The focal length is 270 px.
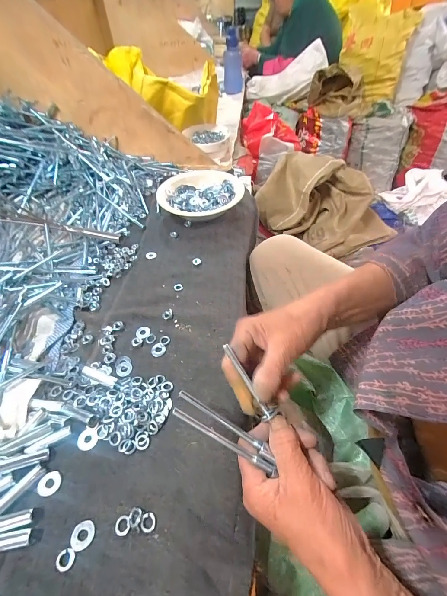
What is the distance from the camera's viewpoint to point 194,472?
9.91 inches

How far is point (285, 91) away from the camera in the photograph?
1.467 m

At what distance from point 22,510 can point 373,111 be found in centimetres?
198.8

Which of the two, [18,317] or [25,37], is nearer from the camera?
[18,317]

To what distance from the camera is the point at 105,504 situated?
0.796 ft

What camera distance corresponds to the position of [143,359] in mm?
343

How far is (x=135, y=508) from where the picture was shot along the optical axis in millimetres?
237

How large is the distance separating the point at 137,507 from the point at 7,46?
87.4 centimetres

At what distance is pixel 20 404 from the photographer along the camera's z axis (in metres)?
0.297

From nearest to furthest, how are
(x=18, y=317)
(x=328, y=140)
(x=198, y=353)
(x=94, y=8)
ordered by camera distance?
(x=198, y=353), (x=18, y=317), (x=94, y=8), (x=328, y=140)

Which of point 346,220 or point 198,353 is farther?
point 346,220

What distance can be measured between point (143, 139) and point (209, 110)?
220 mm

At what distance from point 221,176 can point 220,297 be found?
321mm

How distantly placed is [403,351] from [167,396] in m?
0.239

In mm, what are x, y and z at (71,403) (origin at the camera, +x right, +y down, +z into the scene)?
(-171, 119, 307)

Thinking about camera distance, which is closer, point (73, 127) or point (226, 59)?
point (73, 127)

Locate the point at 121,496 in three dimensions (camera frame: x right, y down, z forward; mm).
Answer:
(-92, 179, 245)

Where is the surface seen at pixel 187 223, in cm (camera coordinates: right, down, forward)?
(-7.2, -15.0, 54.7)

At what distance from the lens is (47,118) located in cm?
66.4

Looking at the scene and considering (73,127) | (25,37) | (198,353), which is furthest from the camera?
(73,127)

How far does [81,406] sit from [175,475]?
130mm

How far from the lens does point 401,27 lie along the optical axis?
1482 mm

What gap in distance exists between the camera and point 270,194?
694mm
